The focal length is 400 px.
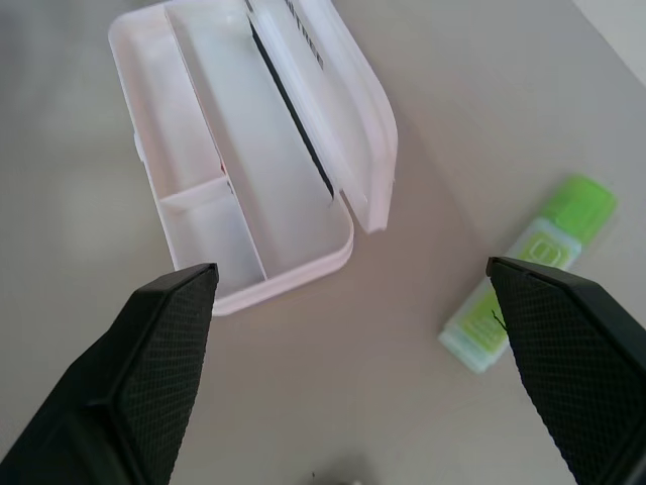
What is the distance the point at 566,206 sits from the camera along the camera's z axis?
198mm

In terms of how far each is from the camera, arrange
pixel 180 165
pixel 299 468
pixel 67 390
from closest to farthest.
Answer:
pixel 67 390 → pixel 299 468 → pixel 180 165

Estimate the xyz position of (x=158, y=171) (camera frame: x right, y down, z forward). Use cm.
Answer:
(-8.9, -4.0, 22.2)

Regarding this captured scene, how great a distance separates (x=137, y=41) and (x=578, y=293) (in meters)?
0.286

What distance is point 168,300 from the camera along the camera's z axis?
2.84 inches

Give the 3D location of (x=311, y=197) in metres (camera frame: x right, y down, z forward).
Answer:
(-0.004, -0.024, 0.217)

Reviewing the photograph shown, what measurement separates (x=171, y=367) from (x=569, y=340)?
0.071 meters

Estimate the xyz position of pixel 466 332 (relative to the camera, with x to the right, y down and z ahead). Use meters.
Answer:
(0.068, 0.042, 0.182)

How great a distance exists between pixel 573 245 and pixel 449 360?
8.3 centimetres

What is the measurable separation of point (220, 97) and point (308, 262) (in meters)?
0.124

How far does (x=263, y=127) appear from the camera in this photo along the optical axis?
237mm

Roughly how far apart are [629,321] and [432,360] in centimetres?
12.4

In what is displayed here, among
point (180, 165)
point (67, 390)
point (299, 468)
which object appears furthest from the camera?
point (180, 165)

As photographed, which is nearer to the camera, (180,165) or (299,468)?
(299,468)

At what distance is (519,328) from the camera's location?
0.087m

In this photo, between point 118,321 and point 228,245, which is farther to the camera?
point 228,245

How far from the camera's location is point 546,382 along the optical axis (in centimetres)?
7.6

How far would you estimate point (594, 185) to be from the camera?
0.660 feet

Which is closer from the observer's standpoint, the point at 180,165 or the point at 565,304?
the point at 565,304

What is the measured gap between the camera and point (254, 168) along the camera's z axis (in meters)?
0.227

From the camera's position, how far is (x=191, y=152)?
234 mm

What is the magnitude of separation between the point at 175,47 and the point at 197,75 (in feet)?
0.090

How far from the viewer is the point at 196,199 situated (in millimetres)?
217
